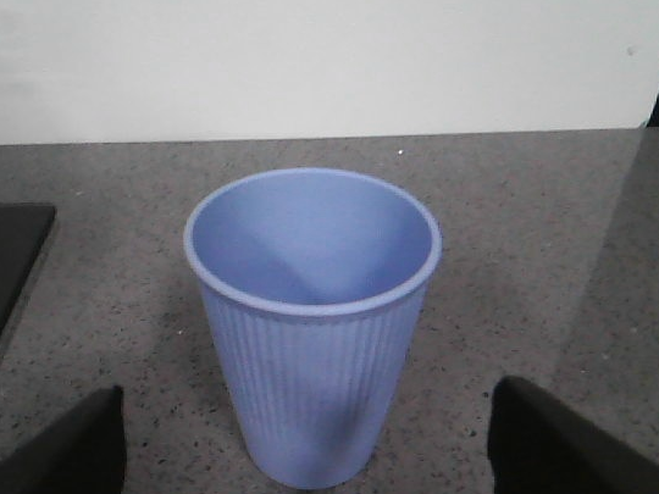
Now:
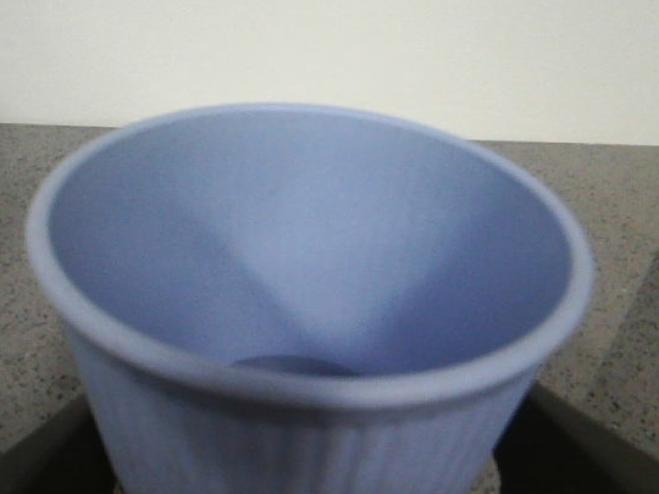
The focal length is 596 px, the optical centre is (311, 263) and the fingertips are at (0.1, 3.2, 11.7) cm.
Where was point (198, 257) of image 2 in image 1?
[258, 255]
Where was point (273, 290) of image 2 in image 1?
[296, 269]
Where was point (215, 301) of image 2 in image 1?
[269, 276]
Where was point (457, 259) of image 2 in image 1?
[383, 245]
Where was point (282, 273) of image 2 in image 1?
[300, 260]
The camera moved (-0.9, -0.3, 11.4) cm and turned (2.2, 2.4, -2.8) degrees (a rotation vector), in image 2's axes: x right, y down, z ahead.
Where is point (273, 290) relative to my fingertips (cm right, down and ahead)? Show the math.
Same point in image 1: (296, 269)
Lens distortion: small
Without the rotation = (296, 269) rotated by (-2.2, -2.4, 2.8) degrees = (270, 291)
Shift in x = 270 − 273 = -3 px, too small to triangulate
Estimated depth ≈ 13.3 cm
Right of the camera = (x − centre x) × depth / focal length = (273 − 311) × 13.3 / 596 = -0.8 cm
Down from the camera = (y − centre y) × depth / focal length = (290 − 263) × 13.3 / 596 = 0.6 cm
Offset = (right, down, depth) − fingertips = (-0.8, 0.6, 13.3) − (0.1, 3.2, 11.7) = (-0.9, -2.6, 1.6) cm
Between the fingers? no
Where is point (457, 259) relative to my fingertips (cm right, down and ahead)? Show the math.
Same point in image 1: (383, 245)
Lens distortion: small
Without the rotation = (383, 245) rotated by (-2.2, -2.4, 2.8) degrees = (358, 271)
Shift in x = 358 − 457 = -99 px
Pixels from centre = 358 − 311 = 47 px
Depth = (focal length × move right − pixels from centre × move ahead) / shift = (596 × (-0.9) − 47 × 11.4) / (-99) = (-536.4 − 535.8) / (-99) = -1072.2 / (-99) = 10.8 cm
Right of the camera = (x − centre x) × depth / focal length = (457 − 311) × 10.8 / 596 = 2.6 cm
Down from the camera = (y − centre y) × depth / focal length = (259 − 263) × 10.8 / 596 = -0.1 cm
Offset = (right, down, depth) − fingertips = (2.6, -0.1, 10.8) − (0.1, 3.2, 11.7) = (2.5, -3.3, -0.9) cm
Between the fingers? no
